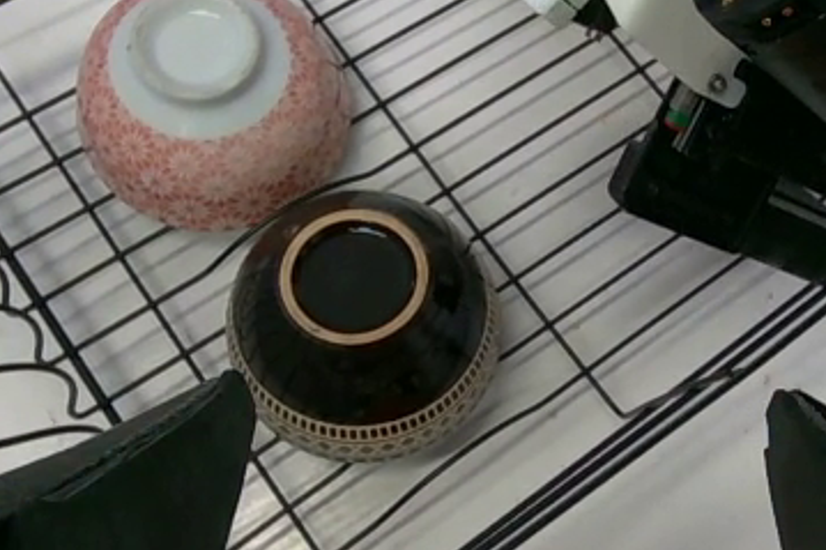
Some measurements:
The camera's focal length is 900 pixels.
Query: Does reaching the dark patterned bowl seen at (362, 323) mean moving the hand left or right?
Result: Left
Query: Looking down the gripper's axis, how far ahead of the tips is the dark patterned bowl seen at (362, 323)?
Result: 11.6 cm
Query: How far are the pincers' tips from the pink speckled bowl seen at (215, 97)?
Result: 25.3 cm
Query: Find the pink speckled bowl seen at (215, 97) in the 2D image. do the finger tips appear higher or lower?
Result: Lower
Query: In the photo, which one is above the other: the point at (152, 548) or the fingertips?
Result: The fingertips
